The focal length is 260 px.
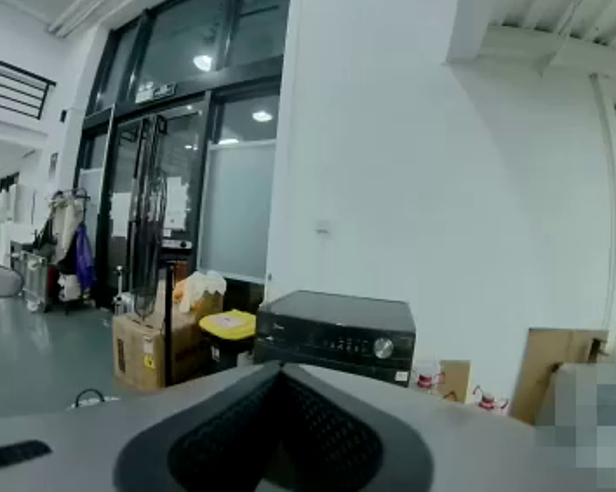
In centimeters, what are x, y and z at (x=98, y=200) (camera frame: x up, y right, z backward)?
(59.3, -277.3, -284.7)

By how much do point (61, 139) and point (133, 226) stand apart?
2.27m

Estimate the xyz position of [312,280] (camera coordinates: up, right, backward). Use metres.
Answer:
(-0.229, 0.030, -1.722)

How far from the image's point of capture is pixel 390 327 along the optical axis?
869mm

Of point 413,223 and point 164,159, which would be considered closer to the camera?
point 413,223

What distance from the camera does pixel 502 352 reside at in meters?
1.36

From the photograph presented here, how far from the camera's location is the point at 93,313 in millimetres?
2620

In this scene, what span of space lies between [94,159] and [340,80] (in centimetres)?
370.2

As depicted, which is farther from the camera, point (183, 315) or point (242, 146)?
point (242, 146)

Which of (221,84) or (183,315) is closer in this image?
(183,315)

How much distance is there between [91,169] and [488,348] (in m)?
4.88

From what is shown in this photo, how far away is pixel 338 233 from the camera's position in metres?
1.67

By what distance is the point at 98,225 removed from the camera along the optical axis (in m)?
2.79

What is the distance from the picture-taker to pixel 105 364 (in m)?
1.67

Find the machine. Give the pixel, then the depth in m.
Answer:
(334,334), 0.892 m

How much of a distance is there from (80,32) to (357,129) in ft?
18.51

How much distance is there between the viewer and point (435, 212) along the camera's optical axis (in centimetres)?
149.3

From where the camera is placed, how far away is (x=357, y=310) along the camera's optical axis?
109.3cm
